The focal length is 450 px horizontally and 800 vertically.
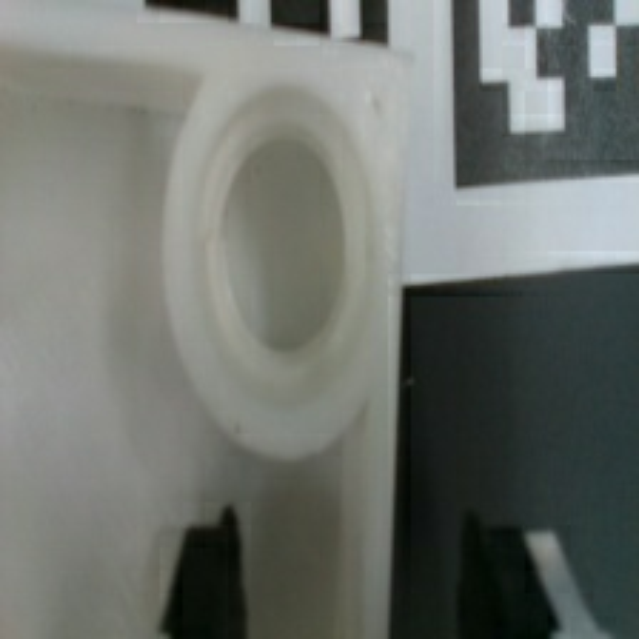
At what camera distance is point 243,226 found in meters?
0.09

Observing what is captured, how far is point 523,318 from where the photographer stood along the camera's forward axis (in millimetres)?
98

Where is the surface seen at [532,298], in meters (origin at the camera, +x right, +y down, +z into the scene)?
(0.045, -0.002, 0.098)

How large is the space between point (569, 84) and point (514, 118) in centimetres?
1.3

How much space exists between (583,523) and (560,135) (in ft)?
0.16

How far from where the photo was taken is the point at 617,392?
0.332 ft

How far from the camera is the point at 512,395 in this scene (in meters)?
0.10

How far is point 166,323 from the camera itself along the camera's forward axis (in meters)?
0.09

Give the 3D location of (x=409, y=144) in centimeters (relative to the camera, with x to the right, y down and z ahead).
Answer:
(1.8, -2.0, 9.4)

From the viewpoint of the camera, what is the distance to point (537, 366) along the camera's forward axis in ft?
0.33

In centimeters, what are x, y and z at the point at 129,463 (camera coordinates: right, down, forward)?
(-3.9, 1.7, 9.0)

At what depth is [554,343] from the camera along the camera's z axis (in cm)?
9.9

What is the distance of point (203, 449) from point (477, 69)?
2.84 inches

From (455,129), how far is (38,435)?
91 mm

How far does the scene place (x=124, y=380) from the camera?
8.9 cm

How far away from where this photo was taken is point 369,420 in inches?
3.71

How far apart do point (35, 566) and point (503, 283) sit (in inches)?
3.99

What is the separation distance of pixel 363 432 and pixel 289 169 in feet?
0.11
